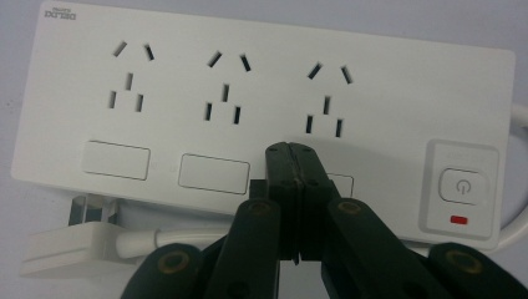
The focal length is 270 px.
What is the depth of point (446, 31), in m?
0.14
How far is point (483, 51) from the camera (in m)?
0.11
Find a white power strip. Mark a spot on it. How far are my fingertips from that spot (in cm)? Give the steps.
Where the fingertips would meet: pixel (284, 165), depth ≈ 11.2 cm
White power strip: pixel (262, 117), depth ≈ 11.7 cm
Ahead = object depth - fingertip depth = 11.7 - 11.2 = 0.5 cm
Right of the fingertips ≈ -0.9 cm
Down from the fingertips ≈ -2.0 cm
Total distance = sqrt(ahead^2 + right^2 + down^2) = sqrt(0.5^2 + (-0.9)^2 + (-2.0)^2) = 2.2 cm
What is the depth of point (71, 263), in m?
0.10
